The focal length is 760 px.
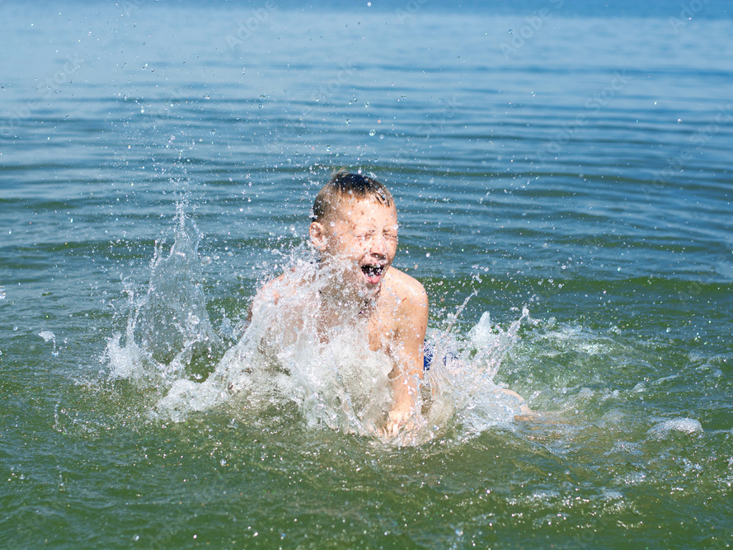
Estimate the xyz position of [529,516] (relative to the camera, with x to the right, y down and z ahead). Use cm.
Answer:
(68, 101, 320)

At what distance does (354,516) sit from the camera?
316 cm

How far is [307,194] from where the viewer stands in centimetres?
850

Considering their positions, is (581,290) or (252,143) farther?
(252,143)

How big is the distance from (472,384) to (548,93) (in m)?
11.8

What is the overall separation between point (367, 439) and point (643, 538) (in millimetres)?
1322

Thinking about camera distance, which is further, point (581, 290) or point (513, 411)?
point (581, 290)

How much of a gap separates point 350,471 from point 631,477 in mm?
1295

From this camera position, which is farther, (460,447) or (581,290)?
(581,290)

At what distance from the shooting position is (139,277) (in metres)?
6.17

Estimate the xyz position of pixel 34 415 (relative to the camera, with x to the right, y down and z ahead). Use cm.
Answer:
(-170, 72, 386)

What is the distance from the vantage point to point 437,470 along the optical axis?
11.5 feet

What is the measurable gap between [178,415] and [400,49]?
1934cm

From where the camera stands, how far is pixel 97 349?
4766 millimetres

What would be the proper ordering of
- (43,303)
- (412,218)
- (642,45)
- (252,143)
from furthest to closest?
(642,45)
(252,143)
(412,218)
(43,303)

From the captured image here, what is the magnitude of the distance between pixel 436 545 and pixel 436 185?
645cm

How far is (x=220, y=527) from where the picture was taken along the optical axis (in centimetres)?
305

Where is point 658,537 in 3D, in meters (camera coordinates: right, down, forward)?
(1.19, 1.07, 3.12)

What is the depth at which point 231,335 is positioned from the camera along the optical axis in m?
5.05

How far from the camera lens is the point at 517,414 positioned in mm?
4131

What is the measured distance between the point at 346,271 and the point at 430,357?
3.08ft

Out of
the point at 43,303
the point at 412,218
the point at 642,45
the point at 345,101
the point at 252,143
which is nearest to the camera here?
the point at 43,303

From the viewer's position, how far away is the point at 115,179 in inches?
346
